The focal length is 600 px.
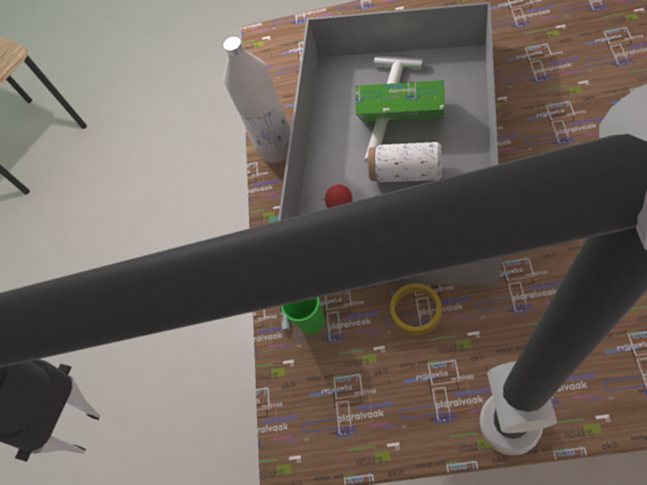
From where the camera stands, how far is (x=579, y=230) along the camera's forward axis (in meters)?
0.348

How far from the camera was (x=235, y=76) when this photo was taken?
111.8cm

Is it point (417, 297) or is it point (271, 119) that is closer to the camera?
point (417, 297)

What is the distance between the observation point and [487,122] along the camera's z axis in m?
1.273

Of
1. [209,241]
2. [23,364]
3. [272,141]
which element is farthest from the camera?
[272,141]

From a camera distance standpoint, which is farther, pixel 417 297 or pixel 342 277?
pixel 417 297

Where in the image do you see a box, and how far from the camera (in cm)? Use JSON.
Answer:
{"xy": [400, 101], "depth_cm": 122.7}

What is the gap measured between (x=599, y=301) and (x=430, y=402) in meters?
0.614

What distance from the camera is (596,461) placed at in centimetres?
168.2

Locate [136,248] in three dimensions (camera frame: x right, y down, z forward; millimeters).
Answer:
(-724, 23, 2321)

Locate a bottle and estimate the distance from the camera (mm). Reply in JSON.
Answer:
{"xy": [256, 102], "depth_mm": 1163}

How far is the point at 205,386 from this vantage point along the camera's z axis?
200.6 cm

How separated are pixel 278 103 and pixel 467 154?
1.320 ft

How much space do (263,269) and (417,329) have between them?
73.0cm

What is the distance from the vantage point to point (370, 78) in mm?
1391

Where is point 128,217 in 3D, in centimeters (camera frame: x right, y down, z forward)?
(-78.1, -10.2, 240.0)

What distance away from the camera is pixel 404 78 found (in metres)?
1.371

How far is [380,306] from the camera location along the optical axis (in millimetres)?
1129

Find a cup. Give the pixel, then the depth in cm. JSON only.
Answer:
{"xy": [303, 311], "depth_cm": 114.0}

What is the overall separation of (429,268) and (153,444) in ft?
5.937
